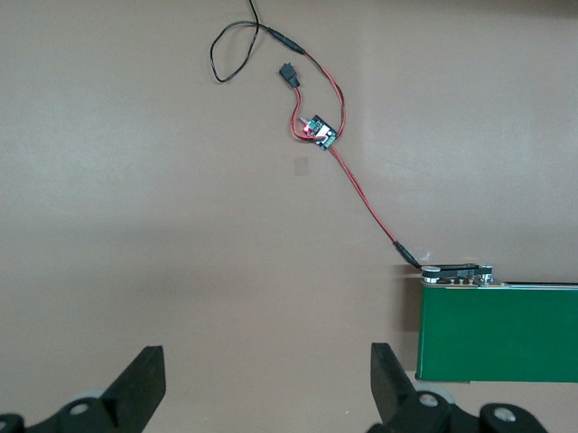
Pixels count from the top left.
- Tell me how far it is between pixel (x=105, y=257) and pixel (x=287, y=244).
(1) 0.31 metres
(2) 0.20 metres
- 1
- Kindly provide the distance between pixel (x=112, y=416) and pixel (x=498, y=417).
(1) 0.45 metres
(2) 0.06 metres
(3) 0.23 metres
(4) 0.11 metres
- 4
- What's the length of the vector from pixel (x=151, y=59) to pixel (x=54, y=363)?
(1) 0.25 metres
(2) 1.16 metres
(3) 0.54 metres
(4) 2.51 metres
- 3
- Need depth of pixel (x=287, y=244) from the camera.
(1) 0.97 metres
(2) 0.58 metres
- 2
- Which lies at a shorter distance from the camera: pixel (x=498, y=417) or pixel (x=151, y=59)?
(1) pixel (x=151, y=59)
(2) pixel (x=498, y=417)
- 2
- Can you tell how far pixel (x=105, y=257) is from the camera?
(1) 0.28 metres
(2) 1.21 metres
(3) 0.58 metres
- 3
- What's the camera depth reading for pixel (x=426, y=249)?
(1) 0.59 metres
(2) 0.34 metres
- 1
- Which is at a greater distance from the camera, pixel (x=54, y=363) or pixel (x=112, y=416)?
(1) pixel (x=54, y=363)
(2) pixel (x=112, y=416)
- 1
